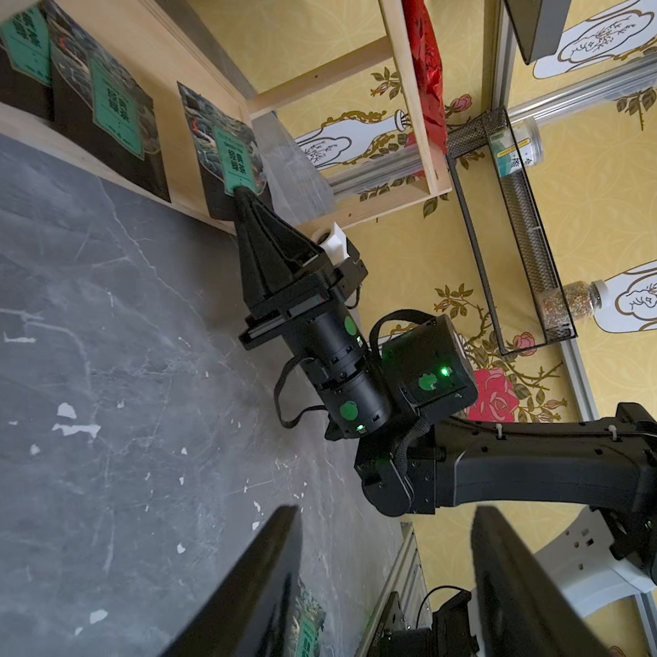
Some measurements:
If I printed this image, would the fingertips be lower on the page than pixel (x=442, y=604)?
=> no
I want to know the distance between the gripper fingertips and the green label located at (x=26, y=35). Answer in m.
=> 0.273
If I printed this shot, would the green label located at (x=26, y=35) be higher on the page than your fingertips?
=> yes
